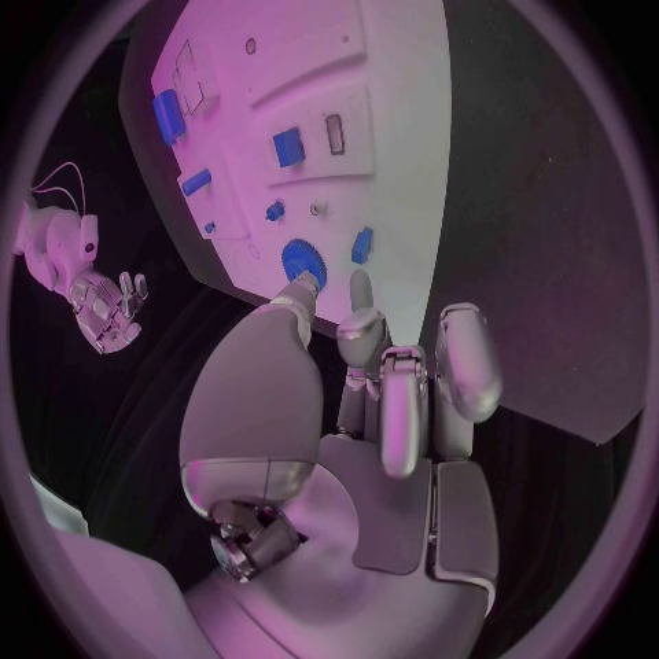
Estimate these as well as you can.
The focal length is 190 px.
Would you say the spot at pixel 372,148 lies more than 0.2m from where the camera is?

no

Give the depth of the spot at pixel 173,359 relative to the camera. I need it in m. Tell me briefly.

The depth of the spot at pixel 173,359 is 0.790m.

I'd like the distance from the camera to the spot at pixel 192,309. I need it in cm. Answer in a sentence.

The spot at pixel 192,309 has a depth from the camera of 91.5cm.

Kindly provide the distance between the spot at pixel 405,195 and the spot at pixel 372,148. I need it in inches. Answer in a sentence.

The segment joining the spot at pixel 405,195 and the spot at pixel 372,148 has a length of 1.4in.

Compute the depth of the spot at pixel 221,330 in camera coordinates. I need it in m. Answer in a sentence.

Looking through the camera, the spot at pixel 221,330 is about 0.799m away.

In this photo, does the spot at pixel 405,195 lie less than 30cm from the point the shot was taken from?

yes

